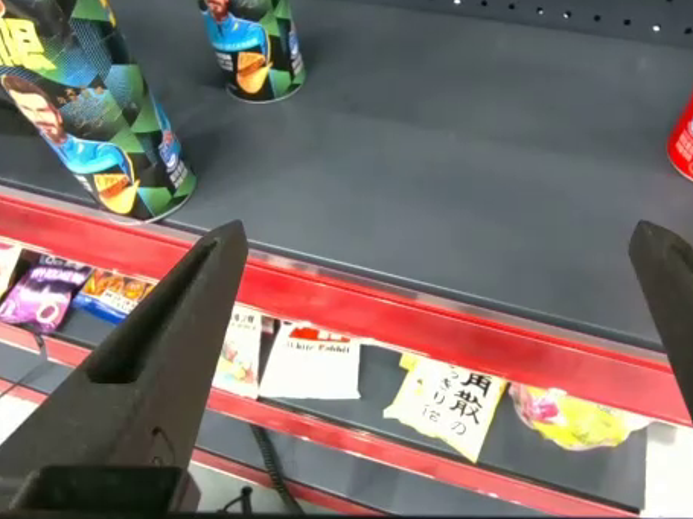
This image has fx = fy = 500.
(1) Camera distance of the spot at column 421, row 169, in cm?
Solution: I'd estimate 35.3 cm.
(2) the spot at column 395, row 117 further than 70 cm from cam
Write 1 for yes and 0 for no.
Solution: 0
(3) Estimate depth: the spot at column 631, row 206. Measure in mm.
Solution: 313 mm, roughly.
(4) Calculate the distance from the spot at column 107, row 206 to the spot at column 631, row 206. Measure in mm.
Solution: 337 mm or so.
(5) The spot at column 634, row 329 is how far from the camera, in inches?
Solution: It's roughly 10.4 in from the lens.
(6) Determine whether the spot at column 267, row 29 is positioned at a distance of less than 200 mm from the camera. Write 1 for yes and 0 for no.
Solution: 0
